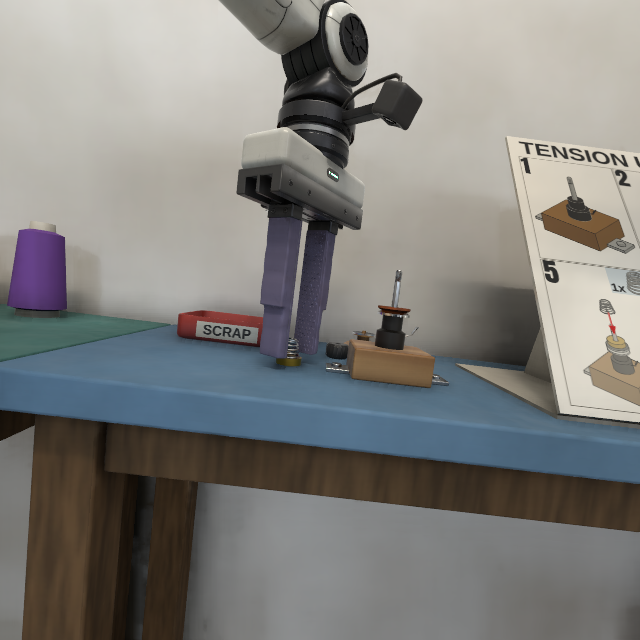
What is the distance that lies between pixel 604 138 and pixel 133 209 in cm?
68.1

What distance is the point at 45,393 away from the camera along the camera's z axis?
222 millimetres

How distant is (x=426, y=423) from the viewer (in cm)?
22.5

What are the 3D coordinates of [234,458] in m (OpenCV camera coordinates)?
(-0.062, 0.101, 0.257)

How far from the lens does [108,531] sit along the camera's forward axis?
0.28 meters

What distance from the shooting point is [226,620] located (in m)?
0.56

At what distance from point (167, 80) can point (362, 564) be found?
0.77 m

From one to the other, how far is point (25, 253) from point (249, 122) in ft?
1.08

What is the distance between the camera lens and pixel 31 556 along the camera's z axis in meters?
0.25

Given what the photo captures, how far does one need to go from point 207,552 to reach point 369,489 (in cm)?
42.9

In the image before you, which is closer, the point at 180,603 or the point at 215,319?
the point at 215,319

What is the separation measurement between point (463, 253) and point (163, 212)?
1.439ft

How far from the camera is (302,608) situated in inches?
21.85

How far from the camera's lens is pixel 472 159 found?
0.50m

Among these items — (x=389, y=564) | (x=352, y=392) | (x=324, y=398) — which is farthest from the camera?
(x=389, y=564)

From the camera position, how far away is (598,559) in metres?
0.55

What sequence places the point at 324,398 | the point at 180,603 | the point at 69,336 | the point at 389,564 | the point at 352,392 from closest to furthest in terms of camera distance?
1. the point at 324,398
2. the point at 352,392
3. the point at 69,336
4. the point at 180,603
5. the point at 389,564

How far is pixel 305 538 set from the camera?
0.55 m

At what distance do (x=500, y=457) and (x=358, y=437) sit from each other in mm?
92

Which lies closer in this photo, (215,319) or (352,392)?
(352,392)

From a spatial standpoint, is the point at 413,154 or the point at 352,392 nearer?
the point at 352,392

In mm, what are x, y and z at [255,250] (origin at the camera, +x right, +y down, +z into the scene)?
(-94, -101, 512)

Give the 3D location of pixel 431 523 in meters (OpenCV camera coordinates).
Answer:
(0.172, 0.315, 0.545)
